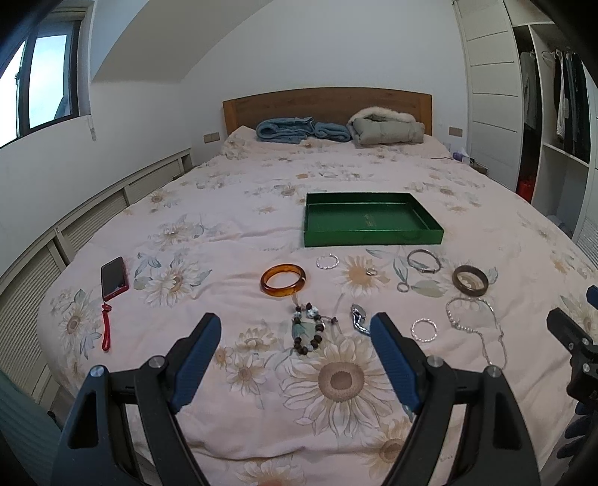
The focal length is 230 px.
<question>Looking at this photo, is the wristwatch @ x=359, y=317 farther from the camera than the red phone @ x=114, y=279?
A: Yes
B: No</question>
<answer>B: No</answer>
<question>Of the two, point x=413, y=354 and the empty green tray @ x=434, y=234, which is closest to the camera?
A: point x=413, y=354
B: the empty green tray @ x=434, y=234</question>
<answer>A: point x=413, y=354</answer>
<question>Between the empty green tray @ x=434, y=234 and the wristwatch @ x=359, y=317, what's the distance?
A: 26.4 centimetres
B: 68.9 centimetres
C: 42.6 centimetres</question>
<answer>A: 26.4 centimetres</answer>
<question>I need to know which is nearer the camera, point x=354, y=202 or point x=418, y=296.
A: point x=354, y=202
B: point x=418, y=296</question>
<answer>B: point x=418, y=296</answer>
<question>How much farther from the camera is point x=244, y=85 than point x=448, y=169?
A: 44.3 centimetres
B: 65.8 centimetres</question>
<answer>B: 65.8 centimetres</answer>
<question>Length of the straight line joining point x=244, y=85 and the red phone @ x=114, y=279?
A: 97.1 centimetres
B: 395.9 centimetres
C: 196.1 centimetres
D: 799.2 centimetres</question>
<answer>C: 196.1 centimetres</answer>
